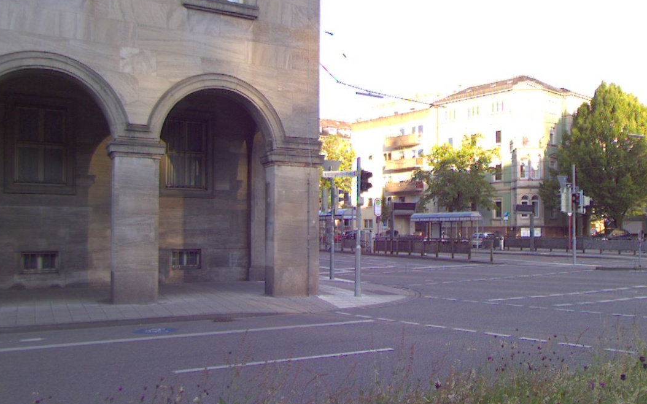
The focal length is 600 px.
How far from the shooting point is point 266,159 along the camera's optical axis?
15.1 meters

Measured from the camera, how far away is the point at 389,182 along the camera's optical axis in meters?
74.9

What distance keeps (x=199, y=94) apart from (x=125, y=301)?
6851 mm

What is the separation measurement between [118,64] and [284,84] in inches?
150

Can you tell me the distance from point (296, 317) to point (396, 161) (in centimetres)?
6339

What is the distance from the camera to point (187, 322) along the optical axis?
11287 millimetres

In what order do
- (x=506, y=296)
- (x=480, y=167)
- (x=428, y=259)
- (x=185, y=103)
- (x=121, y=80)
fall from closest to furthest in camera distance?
(x=121, y=80), (x=506, y=296), (x=185, y=103), (x=428, y=259), (x=480, y=167)

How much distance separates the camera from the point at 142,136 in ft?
45.0

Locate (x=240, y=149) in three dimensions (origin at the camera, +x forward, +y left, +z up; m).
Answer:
(18.27, 2.42, 1.49)

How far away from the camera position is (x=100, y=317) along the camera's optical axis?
1153cm

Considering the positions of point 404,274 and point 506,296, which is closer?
point 506,296

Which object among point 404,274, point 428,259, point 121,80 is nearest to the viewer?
point 121,80

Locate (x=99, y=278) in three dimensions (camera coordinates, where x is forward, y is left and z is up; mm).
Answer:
(16504, 5856, -1932)

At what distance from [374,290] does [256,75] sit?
610 cm

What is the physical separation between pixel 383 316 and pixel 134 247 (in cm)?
573

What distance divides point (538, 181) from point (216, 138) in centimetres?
4766

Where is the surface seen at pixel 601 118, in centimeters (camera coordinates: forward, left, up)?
(5407, -2571, 752)

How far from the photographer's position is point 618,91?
55.5m

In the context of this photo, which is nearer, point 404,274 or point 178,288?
point 178,288

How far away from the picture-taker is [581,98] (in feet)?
190

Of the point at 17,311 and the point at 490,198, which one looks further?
the point at 490,198

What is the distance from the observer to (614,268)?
70.8 feet

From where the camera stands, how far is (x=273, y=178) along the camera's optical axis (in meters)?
15.0
